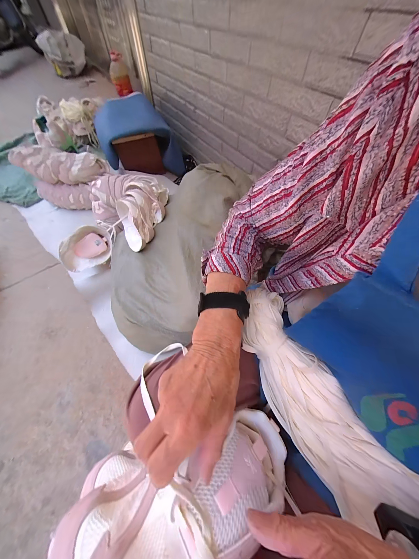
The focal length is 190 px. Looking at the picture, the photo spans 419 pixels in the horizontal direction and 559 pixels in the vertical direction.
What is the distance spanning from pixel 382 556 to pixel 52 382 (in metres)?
0.874

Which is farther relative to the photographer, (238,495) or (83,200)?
(83,200)

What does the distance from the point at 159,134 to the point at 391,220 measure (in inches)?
52.92

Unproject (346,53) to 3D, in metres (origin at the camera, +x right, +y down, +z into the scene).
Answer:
(0.325, -0.536, 0.440)

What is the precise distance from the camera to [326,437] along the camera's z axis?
221mm

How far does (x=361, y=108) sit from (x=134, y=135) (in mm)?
1299

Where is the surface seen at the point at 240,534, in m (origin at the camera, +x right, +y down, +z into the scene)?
(0.028, 0.227, 0.165)

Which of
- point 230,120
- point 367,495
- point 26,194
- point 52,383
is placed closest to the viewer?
point 367,495

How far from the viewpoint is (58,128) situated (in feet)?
3.482

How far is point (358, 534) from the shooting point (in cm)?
14.5

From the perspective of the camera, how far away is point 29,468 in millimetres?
547

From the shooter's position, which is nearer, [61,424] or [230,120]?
[61,424]

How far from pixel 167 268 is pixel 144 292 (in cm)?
10.8

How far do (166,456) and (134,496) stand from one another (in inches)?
4.24

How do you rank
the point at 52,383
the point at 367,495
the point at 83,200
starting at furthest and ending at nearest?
the point at 83,200, the point at 52,383, the point at 367,495

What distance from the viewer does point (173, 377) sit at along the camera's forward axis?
0.611 feet

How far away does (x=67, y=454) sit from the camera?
563 millimetres

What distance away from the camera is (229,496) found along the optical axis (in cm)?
17.7

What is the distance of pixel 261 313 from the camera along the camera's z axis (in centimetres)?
27.1

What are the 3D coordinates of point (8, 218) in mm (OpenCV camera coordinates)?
(-1256, -380, 1158)

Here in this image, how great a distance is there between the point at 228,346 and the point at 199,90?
4.228 feet

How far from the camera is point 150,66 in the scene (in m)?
1.299
